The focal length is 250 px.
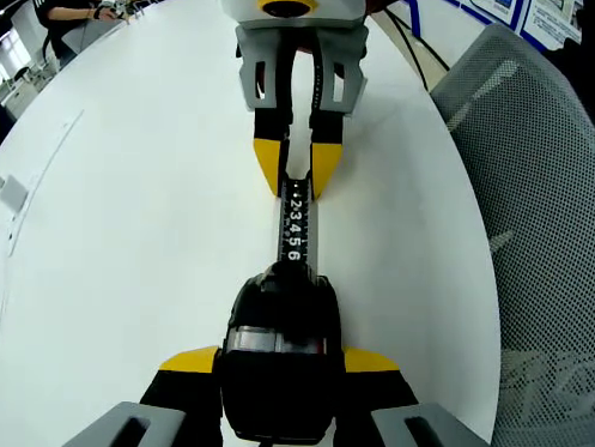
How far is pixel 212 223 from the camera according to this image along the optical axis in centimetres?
19.6

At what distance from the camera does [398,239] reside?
187 millimetres

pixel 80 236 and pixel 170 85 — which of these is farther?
pixel 170 85

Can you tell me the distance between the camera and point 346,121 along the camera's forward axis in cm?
24.6

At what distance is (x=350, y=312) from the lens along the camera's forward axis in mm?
164

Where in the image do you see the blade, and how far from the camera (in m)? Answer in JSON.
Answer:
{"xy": [293, 221], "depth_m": 0.188}

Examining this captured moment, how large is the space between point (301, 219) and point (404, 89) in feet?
0.773

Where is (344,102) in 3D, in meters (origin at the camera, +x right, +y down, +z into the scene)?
(0.032, -0.082, 0.155)

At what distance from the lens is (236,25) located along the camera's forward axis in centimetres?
41.1

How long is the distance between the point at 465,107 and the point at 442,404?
302mm

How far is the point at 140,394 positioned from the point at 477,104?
42.3 cm

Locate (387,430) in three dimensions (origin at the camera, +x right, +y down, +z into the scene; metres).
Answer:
(0.025, 0.054, 0.047)

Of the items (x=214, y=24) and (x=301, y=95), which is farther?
(x=214, y=24)

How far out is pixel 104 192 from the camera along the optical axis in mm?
215

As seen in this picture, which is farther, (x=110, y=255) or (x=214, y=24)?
(x=214, y=24)

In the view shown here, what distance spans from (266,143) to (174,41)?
49.0 cm

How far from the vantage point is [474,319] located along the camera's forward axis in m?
0.154

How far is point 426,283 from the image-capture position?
170 mm

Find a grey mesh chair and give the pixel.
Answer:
(557, 217)
